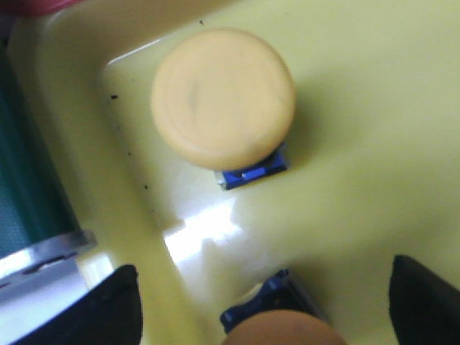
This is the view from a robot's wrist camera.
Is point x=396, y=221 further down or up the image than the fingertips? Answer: Up.
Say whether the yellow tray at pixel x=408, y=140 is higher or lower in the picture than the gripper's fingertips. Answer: Higher.
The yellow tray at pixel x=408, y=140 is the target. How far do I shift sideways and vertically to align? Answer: Right 6.3 cm, then up 2.5 cm.
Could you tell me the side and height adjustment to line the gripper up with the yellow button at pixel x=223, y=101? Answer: Left 1.1 cm, then up 5.4 cm.
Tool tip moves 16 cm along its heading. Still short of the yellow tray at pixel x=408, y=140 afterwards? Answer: No.
